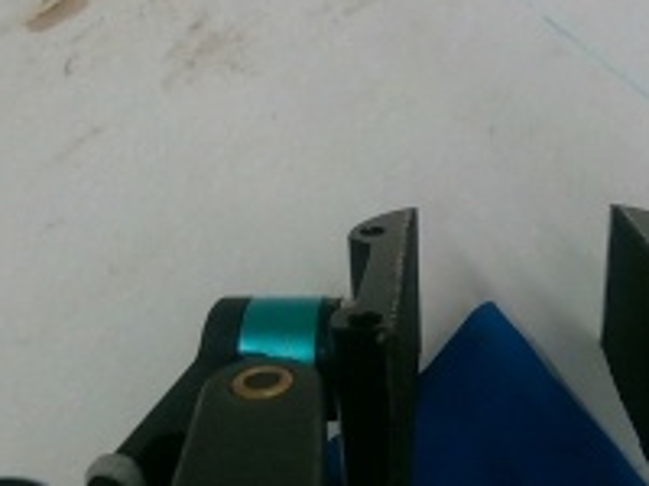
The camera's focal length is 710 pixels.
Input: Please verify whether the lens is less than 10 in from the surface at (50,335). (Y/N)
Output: Y
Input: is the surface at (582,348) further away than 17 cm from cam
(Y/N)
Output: N
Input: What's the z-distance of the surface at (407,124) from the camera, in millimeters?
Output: 135 mm
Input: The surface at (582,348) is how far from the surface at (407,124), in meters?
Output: 0.055 m
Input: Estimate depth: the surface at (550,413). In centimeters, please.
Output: 10.2 cm
